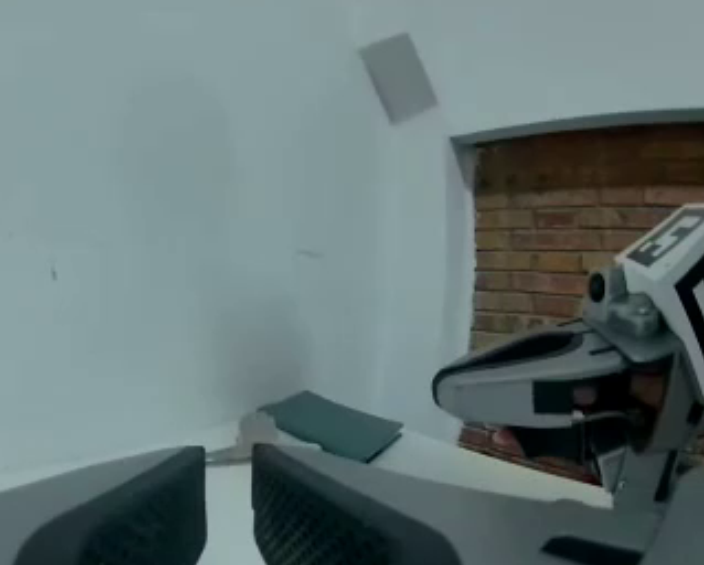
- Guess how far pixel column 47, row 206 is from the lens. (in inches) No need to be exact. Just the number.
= 11
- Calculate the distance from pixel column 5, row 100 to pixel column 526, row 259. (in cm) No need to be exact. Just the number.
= 122
